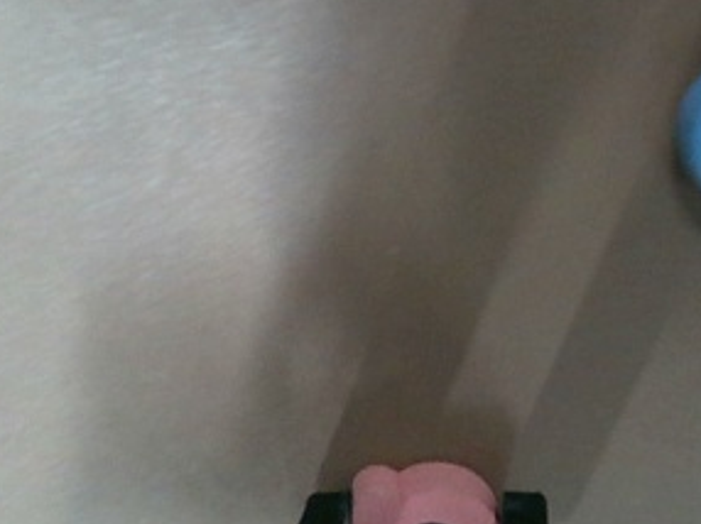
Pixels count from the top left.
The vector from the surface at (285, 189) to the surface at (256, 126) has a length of 10 mm.
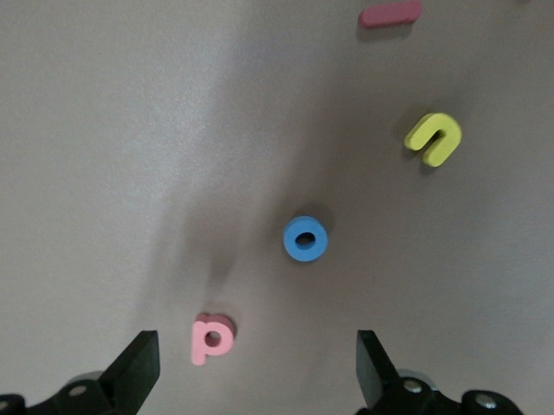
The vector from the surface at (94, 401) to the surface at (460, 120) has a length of 204 mm.
